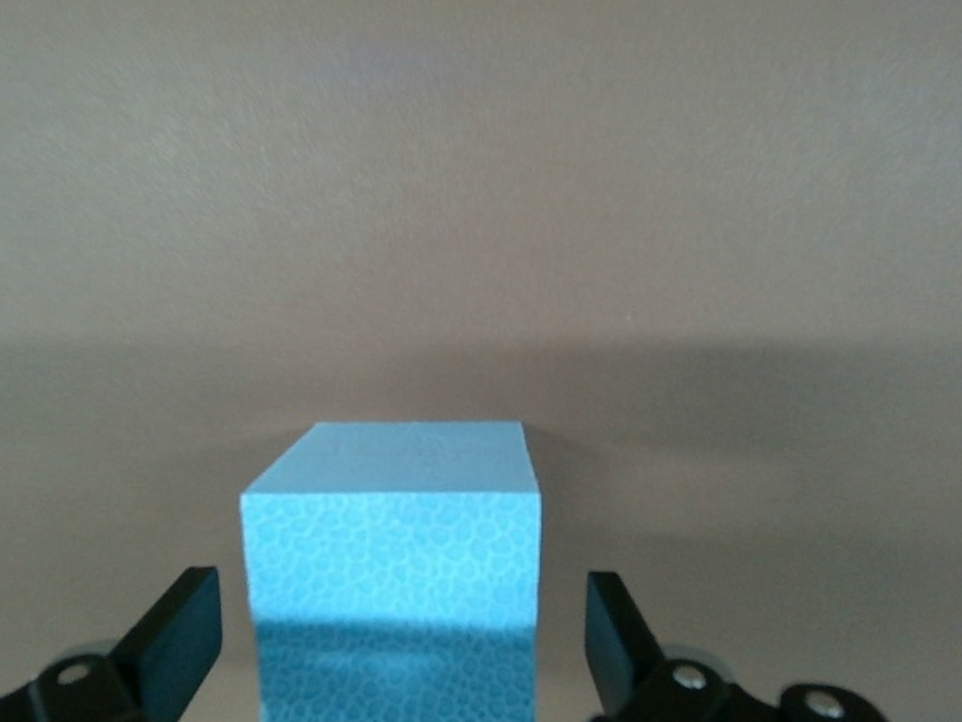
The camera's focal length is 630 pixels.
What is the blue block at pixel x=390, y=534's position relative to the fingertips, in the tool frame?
0.1 cm left / 3.0 cm up / 3.8 cm back.

